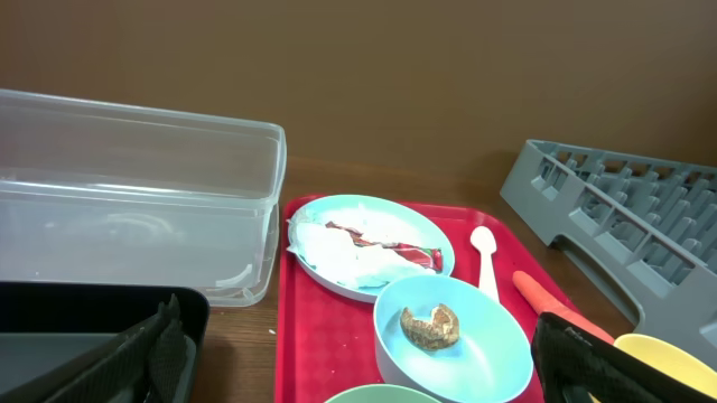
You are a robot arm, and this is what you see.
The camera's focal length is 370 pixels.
Q: In the wrist camera's image, what's the vertical gap between the small light blue bowl near x=476, y=371 and the gripper's pointing direction? Answer in meters.
A: down: 0.182
Q: Quick one: is the small light blue bowl near x=476, y=371 leftward of the tool tip?
A: no
Q: Along the approach axis only, how far from the fingertips to the carrot? Answer in meters. Digits only.
A: 0.210
Q: What is the lateral distance, with direction, from the gripper tips to the carrot? Answer in meters.
A: right: 0.185
Q: distance from fingertips to the light blue plate near x=337, y=202? Answer in meters. Digits only.
A: 0.378
